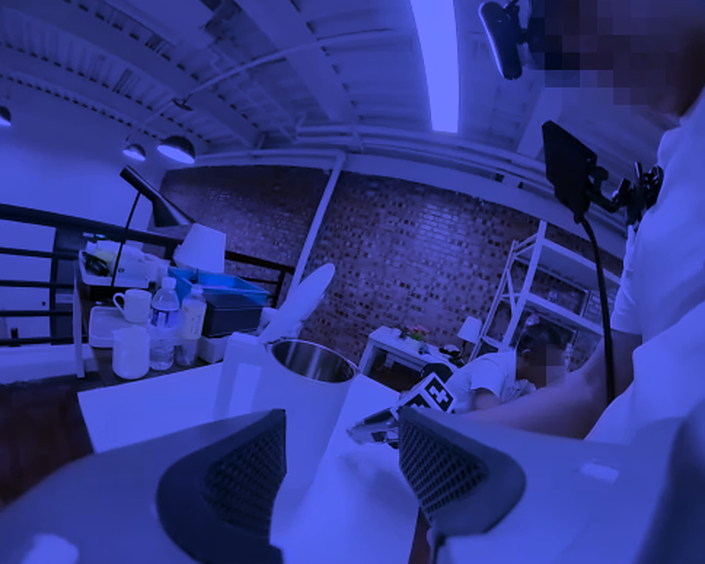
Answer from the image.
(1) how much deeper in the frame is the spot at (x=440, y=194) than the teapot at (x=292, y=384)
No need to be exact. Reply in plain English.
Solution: It's 2.1 m farther away.
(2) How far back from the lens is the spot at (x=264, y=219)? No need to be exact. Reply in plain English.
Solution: I'd say 3.1 m.
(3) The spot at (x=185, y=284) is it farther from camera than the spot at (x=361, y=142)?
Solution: No.
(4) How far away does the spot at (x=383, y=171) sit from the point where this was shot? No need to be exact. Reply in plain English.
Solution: Roughly 2.5 m.
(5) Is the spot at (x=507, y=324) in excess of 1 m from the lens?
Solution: Yes.
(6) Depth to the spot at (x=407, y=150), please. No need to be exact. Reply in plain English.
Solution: About 2.2 m from the camera.
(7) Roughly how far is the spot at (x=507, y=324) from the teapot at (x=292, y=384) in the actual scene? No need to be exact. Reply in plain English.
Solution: Just about 2.5 m.
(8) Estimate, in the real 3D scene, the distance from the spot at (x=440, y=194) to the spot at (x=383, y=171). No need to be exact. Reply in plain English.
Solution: Around 0.7 m.
